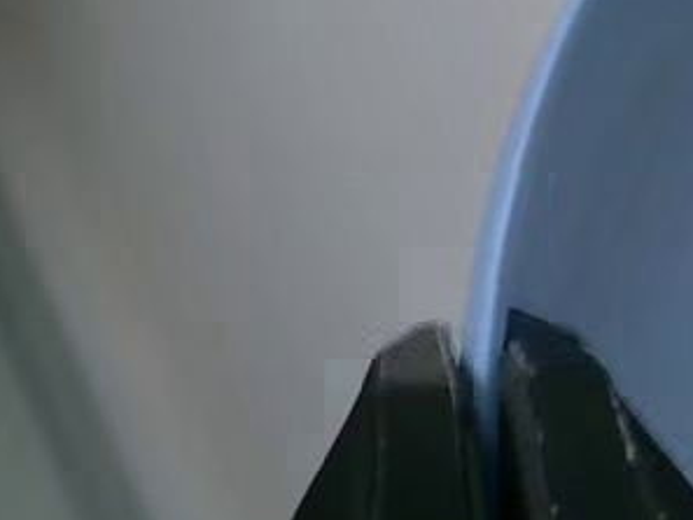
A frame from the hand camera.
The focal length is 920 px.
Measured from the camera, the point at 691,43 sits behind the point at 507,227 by 3.3 centimetres.
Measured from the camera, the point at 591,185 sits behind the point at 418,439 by 3.8 centimetres.
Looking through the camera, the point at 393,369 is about 7.9 centimetres away.
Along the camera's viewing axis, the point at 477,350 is 8.2 centimetres out.
